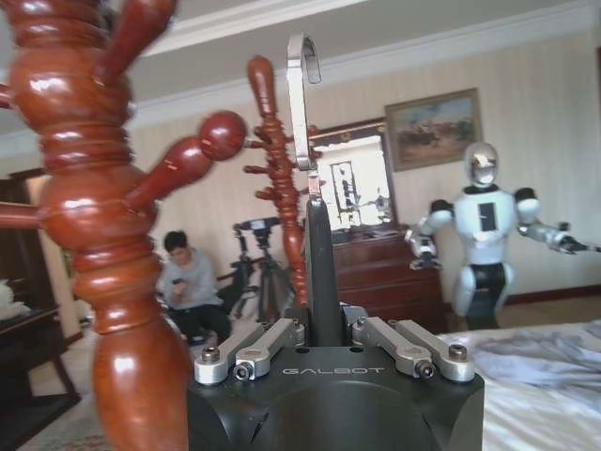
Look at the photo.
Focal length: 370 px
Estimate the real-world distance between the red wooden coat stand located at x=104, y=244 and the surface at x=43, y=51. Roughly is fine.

15 centimeters

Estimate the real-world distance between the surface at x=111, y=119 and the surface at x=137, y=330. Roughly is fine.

17 centimeters

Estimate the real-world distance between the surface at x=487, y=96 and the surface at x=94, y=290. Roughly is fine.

370 centimeters

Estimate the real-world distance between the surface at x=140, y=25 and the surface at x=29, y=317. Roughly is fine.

317 centimeters

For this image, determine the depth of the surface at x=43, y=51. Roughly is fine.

26 centimeters

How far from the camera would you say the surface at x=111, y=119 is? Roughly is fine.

29 centimeters

